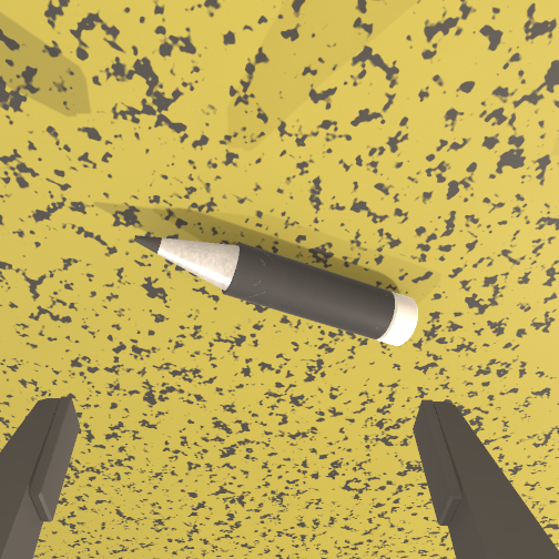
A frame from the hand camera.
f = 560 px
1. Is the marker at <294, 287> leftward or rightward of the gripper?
Right, that's it.
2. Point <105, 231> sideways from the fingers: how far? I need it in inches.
Approximately 1.7 in to the left.
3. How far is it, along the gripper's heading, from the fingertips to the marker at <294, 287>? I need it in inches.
1.9 in ahead.
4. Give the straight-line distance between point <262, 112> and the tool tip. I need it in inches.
About 3.1 in straight-line.
